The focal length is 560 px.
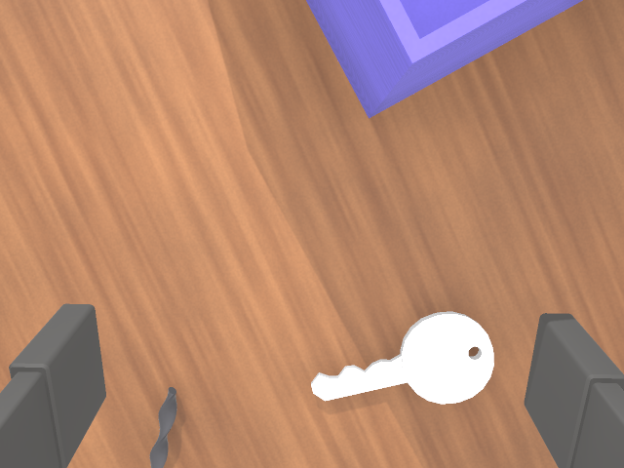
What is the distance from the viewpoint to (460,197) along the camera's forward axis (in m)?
0.17

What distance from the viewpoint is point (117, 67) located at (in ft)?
0.55

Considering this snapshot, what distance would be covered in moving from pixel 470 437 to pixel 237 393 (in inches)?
2.90

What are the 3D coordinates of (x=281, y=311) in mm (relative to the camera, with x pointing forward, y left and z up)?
(172, 9, -24)

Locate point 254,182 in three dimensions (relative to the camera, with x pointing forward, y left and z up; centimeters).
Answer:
(16.9, 1.7, 1.5)

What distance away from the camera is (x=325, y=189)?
0.554ft

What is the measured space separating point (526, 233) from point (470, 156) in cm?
2.9

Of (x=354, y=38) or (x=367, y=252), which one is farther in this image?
(x=367, y=252)

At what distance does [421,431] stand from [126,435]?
0.302ft

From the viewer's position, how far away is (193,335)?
0.17 m

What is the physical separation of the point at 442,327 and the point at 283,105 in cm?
8.1

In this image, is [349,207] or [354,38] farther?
[349,207]

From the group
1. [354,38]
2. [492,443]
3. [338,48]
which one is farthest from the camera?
[492,443]

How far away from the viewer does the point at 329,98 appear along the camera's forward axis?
0.17 m

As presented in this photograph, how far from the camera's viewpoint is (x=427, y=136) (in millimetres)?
167

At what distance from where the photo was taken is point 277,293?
172 mm

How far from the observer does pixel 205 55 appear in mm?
166
